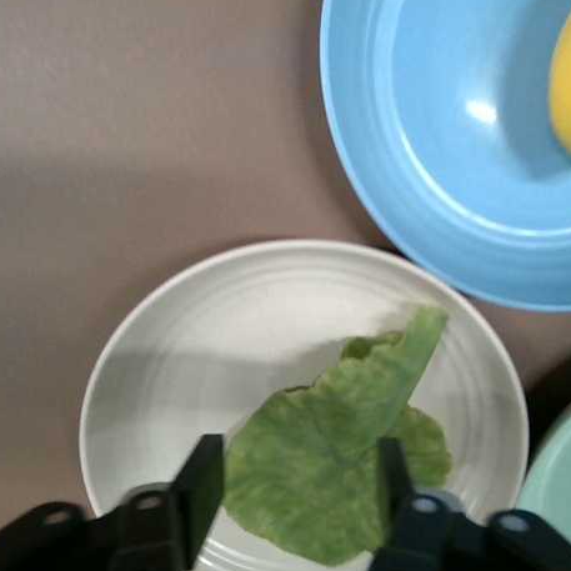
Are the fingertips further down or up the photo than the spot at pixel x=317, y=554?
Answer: In the photo, the fingertips appear further up.
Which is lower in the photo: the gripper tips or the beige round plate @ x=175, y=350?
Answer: In the photo, the gripper tips appear lower than the beige round plate @ x=175, y=350.
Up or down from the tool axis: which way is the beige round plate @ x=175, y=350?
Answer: In the end effector's frame, the vertical direction toward the beige round plate @ x=175, y=350 is up.
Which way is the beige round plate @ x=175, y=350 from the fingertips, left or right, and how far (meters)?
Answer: 0.06 m to the left to line up with the beige round plate @ x=175, y=350.
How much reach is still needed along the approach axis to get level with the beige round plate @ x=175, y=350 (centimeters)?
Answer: 5 cm forward.
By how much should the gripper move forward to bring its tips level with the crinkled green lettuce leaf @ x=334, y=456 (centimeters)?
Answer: 6 cm more.
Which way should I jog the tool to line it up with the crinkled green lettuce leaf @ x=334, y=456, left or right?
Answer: For the crinkled green lettuce leaf @ x=334, y=456, it's right.
